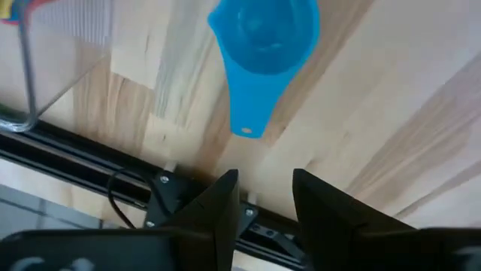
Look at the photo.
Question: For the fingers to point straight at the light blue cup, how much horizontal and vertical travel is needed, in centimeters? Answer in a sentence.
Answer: The in-plane displacement between the gripper axis and the light blue cup amounts to 0.7 centimeters to the right and 6.9 centimeters up.

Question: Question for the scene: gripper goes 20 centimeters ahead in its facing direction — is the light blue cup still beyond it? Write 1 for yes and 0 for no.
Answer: 0

